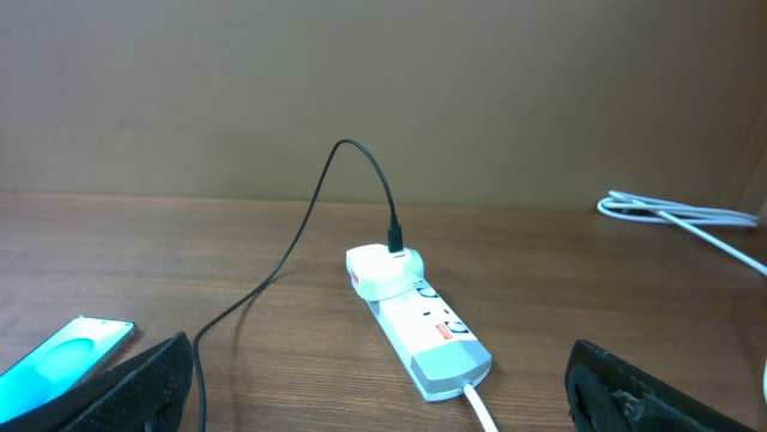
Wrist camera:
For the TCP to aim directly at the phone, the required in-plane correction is 26.6 cm to the left and 17.5 cm down.
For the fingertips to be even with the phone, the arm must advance 17.3 cm.
